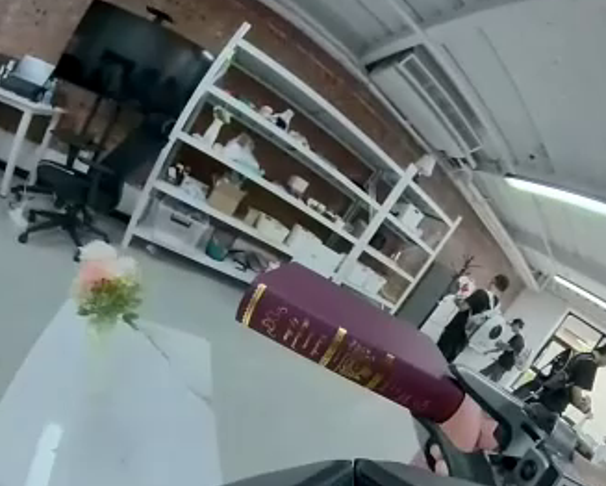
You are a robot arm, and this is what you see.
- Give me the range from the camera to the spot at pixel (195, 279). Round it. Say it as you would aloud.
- eight feet
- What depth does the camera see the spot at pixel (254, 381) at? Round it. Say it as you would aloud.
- five feet
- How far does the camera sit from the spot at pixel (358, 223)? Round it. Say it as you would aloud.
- eleven feet
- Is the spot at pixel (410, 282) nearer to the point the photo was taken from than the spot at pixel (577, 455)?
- no
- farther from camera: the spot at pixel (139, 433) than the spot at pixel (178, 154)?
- no
